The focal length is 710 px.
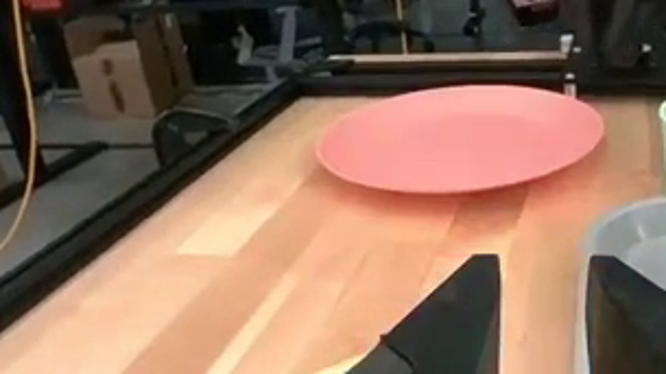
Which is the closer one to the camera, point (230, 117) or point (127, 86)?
point (230, 117)

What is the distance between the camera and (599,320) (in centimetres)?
8.8

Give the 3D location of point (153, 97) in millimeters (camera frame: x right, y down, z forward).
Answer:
(-833, -434, 3622)

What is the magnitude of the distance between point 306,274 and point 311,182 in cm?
14.8

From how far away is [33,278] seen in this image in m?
0.500

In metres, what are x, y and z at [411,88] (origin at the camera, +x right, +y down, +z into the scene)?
(0.091, -0.111, 0.798)

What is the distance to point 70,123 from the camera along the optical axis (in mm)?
3860

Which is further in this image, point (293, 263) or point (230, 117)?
point (230, 117)

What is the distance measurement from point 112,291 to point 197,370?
4.67 inches

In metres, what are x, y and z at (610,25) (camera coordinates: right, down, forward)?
(0.209, -0.123, 0.504)

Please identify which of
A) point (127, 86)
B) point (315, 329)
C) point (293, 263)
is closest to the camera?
point (315, 329)

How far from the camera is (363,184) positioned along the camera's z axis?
59.6 centimetres

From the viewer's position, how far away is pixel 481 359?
0.073 metres

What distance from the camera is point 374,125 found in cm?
70.1

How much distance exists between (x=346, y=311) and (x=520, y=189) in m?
0.193

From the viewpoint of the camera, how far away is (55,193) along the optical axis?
3.147m

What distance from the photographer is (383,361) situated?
7.2cm

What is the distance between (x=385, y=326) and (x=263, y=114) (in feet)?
1.342

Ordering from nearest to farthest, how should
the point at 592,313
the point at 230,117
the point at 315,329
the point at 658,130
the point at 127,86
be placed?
the point at 592,313
the point at 315,329
the point at 658,130
the point at 230,117
the point at 127,86

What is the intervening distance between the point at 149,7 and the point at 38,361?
1.968 meters

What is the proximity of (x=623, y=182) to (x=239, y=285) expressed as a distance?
296mm

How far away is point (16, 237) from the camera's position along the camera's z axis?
2793 millimetres

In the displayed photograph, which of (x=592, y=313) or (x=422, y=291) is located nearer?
(x=592, y=313)
